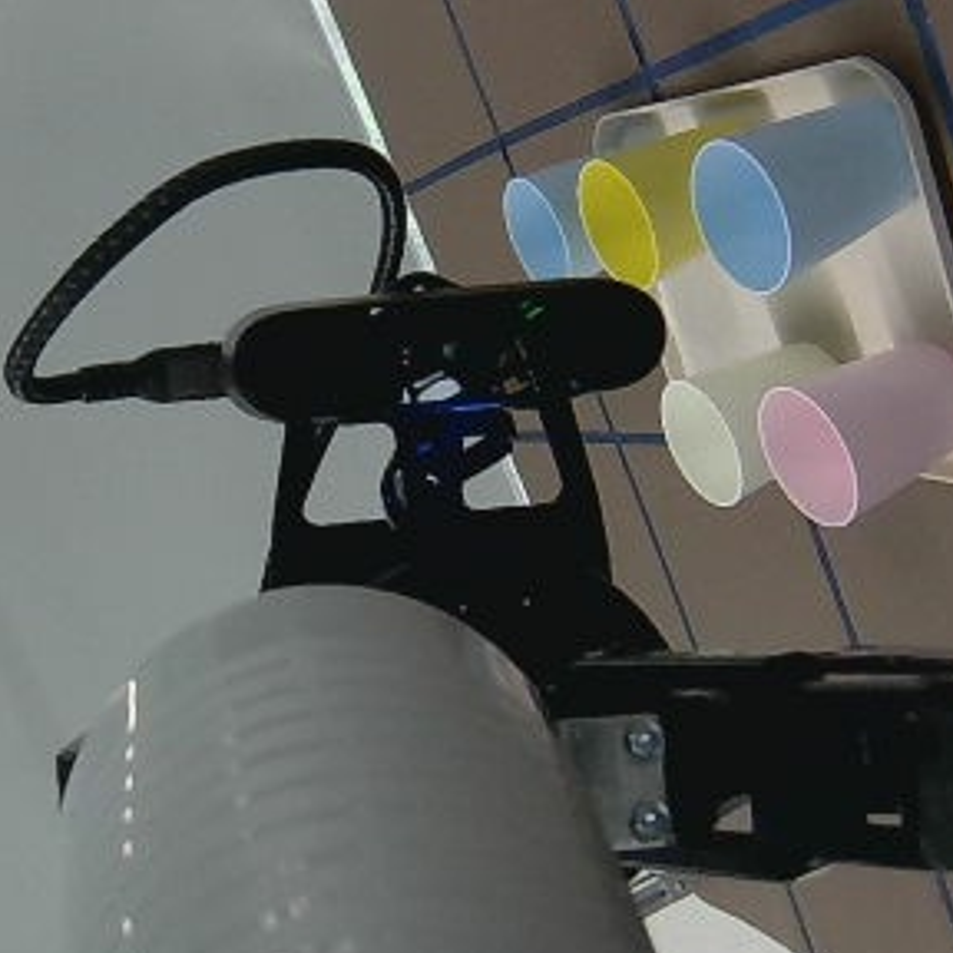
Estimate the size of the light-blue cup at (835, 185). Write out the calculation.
Actual size ≈ 9.9 cm
Edges: (704, 229), (911, 160)
Size in pixels = √((911 − 704)² + (229 − 160)²) = 218 px
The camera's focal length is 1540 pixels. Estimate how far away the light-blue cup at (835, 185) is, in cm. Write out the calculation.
Distance = focal length × actual size / size in pixels = 1540 × 9.9 / 218 = 69.9 cm
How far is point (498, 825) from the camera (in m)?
0.148
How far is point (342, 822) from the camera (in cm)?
14.6
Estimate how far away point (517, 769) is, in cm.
16.2
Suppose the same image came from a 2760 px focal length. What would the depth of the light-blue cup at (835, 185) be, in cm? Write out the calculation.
Distance = focal length × actual size / size in pixels = 2760 × 9.9 / 218 = 125.3 cm
